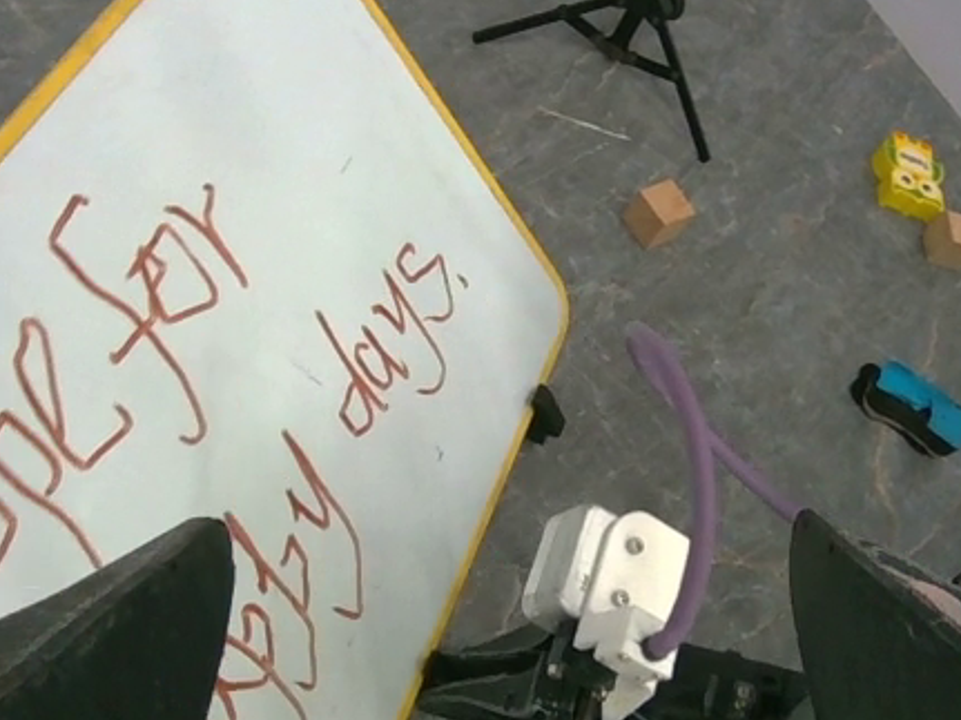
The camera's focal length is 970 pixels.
Which way to the whiteboard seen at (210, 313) from the tool tip, left or right? Use a full sentence.
Answer:
In this image, the whiteboard sits on the gripper's left.
How far forward of the tool tip is the whiteboard, along the tool axis? Use a full sentence.
Answer:
The whiteboard lies ahead of the gripper tips, along the gripper axis, by 0.17m.
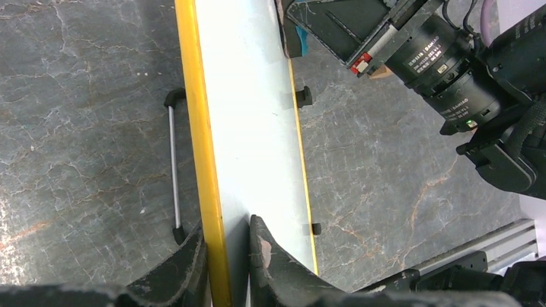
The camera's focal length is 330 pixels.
Which way to the metal rod seen at (171, 117) from the tool tip, left or right? Use a full sentence.
Answer:
In this image, the metal rod seen at (171, 117) sits on the gripper's left.
How far forward of the tool tip is the metal rod seen at (171, 117), along the tool axis? Use a full sentence.
Answer:
The metal rod seen at (171, 117) lies ahead of the gripper tips, along the gripper axis, by 0.18m.
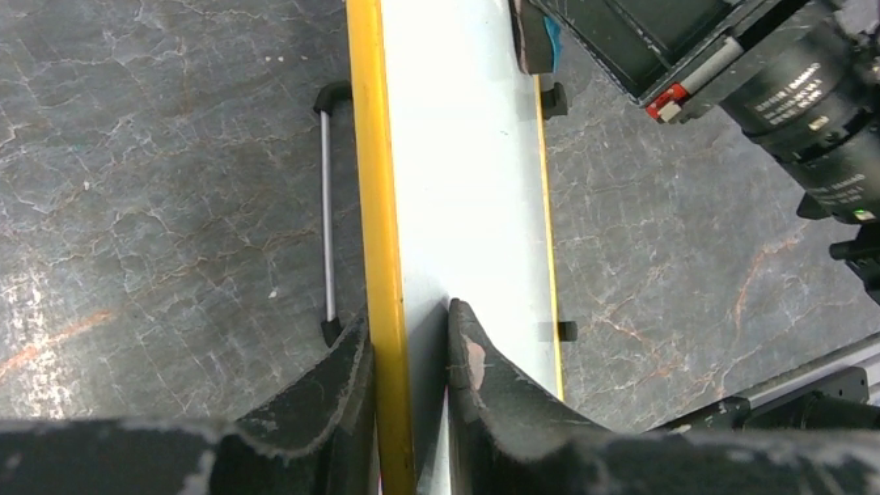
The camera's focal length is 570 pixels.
Which way to the metal rod from the tool tip, left or right? Use a full sentence.
Answer:
In this image, the metal rod sits on the gripper's left.
How far forward of the tool tip is the metal rod, along the tool axis? Use a full sentence.
Answer:
The metal rod lies ahead of the gripper tips, along the gripper axis, by 0.18m.
